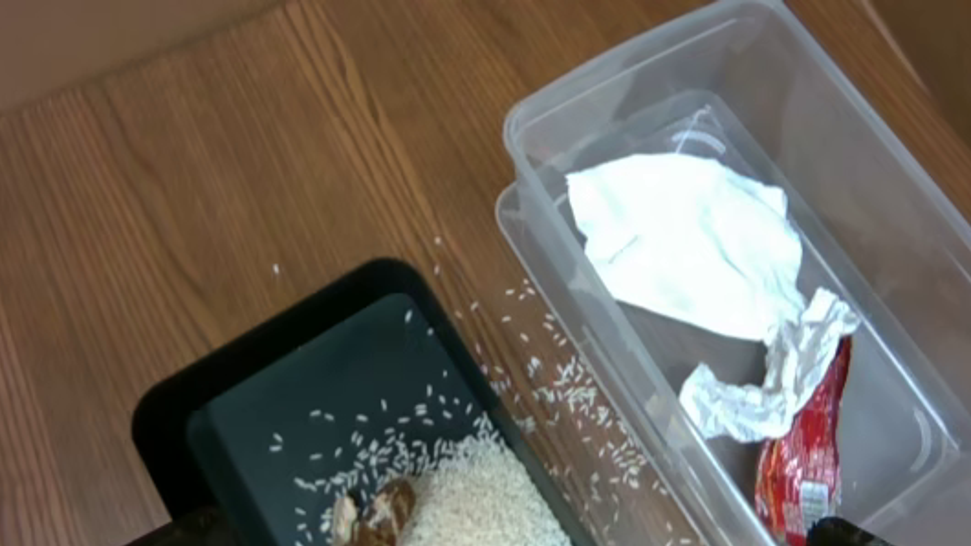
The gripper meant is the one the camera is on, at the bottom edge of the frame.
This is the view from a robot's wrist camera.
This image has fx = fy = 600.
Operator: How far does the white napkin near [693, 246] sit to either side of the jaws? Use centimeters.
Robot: 11.2 to the right
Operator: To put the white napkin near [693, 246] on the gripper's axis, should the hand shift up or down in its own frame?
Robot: down
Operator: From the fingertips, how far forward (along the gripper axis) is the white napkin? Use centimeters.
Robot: 30.5
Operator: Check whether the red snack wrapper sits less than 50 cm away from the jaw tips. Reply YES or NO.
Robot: YES
